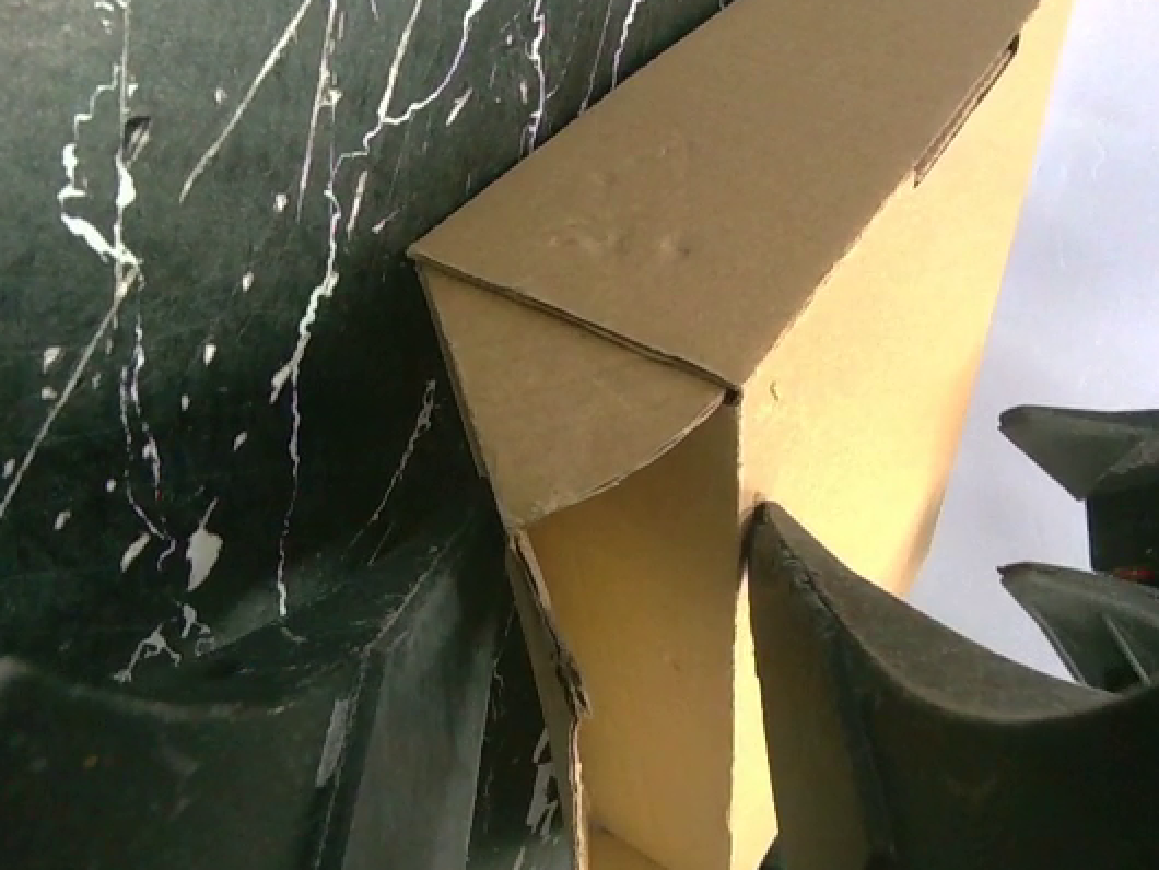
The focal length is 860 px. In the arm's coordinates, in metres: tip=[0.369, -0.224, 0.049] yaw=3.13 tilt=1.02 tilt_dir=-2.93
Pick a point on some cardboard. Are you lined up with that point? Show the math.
Cardboard: at (718, 302)
Going straight down, the gripper lands at: (456, 437)
Gap right in the picture ≈ 0.005 m
Gap up in the picture ≈ 0.045 m
Picture right, in the arm's axes = (cos(yaw), sin(yaw)) = (cos(3.13), sin(3.13)) = (-1.000, 0.012)
Picture up, in the arm's axes = (-sin(yaw), cos(yaw)) = (-0.012, -1.000)
Move = gap right × picture right + gap up × picture up = 0.005 × (-1.000, 0.012) + 0.045 × (-0.012, -1.000) = (-0.006, -0.045) m
Target = tip + move = (0.369, -0.224) + (-0.006, -0.045) = (0.363, -0.269) m
Distance to move = √((-0.006)² + (-0.045)²) = 0.045 m
Lined up (within 0.02 m)? 0.045 ≥ 0.02, so no
